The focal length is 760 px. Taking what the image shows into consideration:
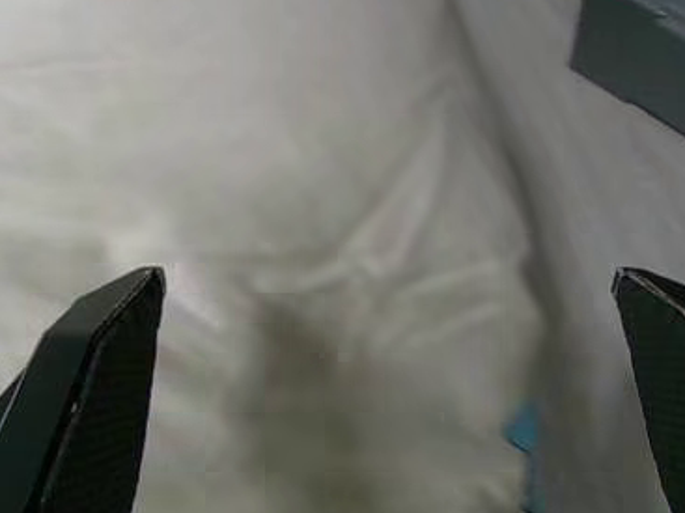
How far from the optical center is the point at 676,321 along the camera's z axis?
0.270 feet

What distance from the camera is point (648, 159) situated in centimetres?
59.6

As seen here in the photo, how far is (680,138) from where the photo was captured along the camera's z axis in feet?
1.977

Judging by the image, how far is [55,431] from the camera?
0.075 metres

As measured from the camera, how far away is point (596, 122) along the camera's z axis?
613 millimetres

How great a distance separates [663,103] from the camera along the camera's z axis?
0.584m

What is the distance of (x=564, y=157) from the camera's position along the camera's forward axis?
0.597 metres

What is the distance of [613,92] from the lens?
622 mm

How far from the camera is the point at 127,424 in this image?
3.55 inches
